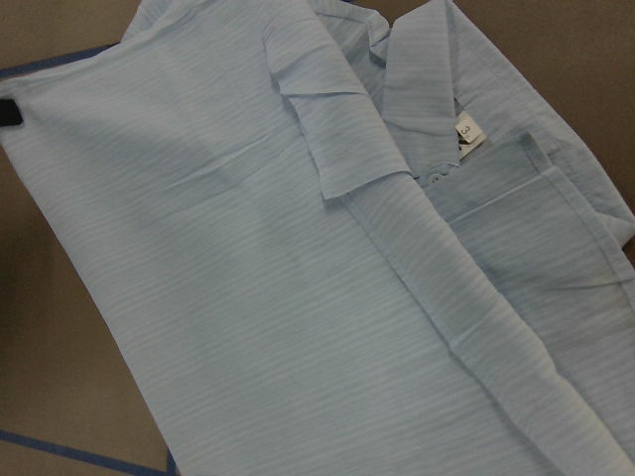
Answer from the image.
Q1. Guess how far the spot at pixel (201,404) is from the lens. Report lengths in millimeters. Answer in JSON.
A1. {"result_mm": 354}

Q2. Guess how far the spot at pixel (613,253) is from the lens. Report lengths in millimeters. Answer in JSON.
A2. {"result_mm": 271}

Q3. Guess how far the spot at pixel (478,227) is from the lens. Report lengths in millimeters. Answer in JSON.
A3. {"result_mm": 299}

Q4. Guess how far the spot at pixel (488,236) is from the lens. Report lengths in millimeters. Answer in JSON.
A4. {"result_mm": 297}

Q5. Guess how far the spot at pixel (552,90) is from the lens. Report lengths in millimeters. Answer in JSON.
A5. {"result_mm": 292}

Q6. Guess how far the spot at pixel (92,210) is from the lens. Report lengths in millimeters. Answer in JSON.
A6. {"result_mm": 399}

